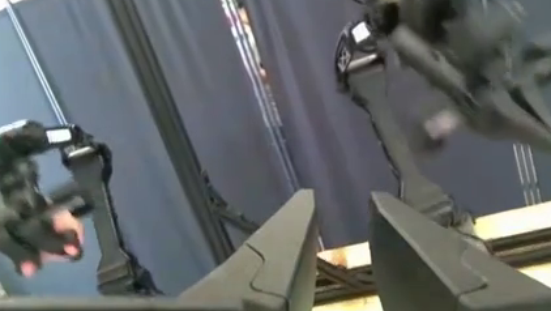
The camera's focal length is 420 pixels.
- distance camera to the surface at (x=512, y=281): 6cm
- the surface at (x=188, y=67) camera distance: 172cm
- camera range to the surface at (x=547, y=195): 149cm
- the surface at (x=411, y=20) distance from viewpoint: 43cm
